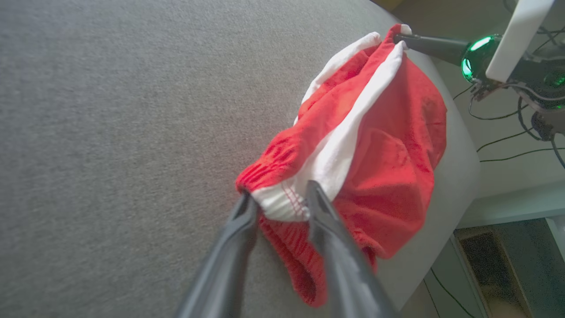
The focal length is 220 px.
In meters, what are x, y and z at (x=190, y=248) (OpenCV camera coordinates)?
(-0.044, 0.047, 0.104)

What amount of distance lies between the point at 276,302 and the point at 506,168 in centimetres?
93.1

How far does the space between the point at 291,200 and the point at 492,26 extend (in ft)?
2.57

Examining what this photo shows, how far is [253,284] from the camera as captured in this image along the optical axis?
0.12 metres

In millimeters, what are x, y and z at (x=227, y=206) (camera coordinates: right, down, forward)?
(-30, 30, 119)

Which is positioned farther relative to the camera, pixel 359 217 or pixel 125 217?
pixel 359 217

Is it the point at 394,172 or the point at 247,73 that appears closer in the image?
the point at 394,172

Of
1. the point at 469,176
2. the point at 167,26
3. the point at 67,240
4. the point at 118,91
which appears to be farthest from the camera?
the point at 469,176

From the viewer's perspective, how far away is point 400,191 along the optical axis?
0.432ft

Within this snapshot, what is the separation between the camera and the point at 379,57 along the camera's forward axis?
0.668ft

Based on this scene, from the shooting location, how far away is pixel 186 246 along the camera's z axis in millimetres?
103

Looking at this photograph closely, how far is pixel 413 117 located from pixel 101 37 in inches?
9.40

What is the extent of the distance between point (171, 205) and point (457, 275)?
774mm

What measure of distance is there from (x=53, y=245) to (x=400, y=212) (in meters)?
0.17

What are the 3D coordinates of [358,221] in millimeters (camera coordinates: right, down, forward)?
(44, 39, 122)

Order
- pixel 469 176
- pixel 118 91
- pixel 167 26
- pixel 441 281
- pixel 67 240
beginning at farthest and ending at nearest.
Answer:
pixel 441 281 → pixel 469 176 → pixel 167 26 → pixel 118 91 → pixel 67 240

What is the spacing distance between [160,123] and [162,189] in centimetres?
3.5

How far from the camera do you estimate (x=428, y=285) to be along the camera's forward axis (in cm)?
62.2

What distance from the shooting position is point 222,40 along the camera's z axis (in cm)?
15.5

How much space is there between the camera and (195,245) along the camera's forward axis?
10.5 cm

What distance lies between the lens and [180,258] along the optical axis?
10.0 centimetres

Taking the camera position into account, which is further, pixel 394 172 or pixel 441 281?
pixel 441 281

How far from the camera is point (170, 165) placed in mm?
110
